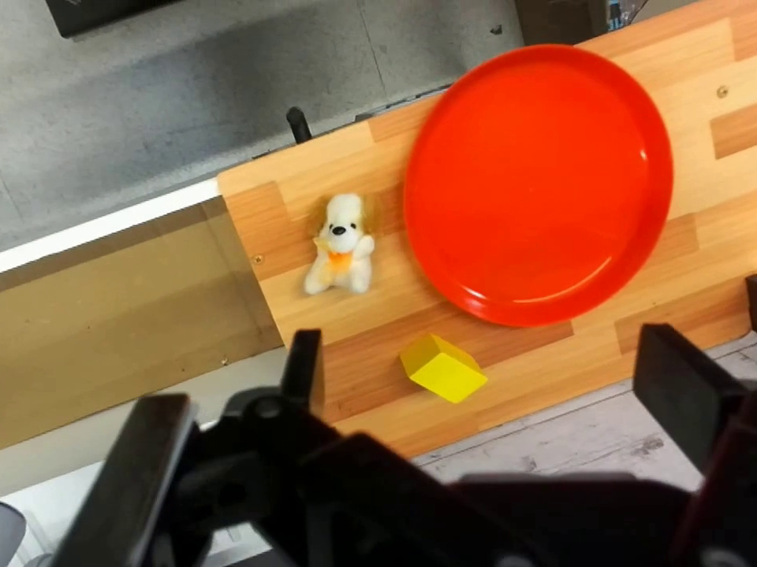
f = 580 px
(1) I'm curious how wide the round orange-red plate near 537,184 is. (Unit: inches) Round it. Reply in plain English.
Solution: The width of the round orange-red plate near 537,184 is 7in.
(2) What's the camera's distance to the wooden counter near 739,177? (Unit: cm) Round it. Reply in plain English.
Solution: The wooden counter near 739,177 is at a depth of 40cm.
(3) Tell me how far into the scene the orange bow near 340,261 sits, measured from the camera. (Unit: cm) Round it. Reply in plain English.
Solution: Seen from the camera, the orange bow near 340,261 lies at a depth of 37cm.
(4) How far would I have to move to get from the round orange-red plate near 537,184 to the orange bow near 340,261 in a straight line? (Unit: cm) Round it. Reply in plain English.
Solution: Taking depth into account, the round orange-red plate near 537,184 and the orange bow near 340,261 are 14cm apart.
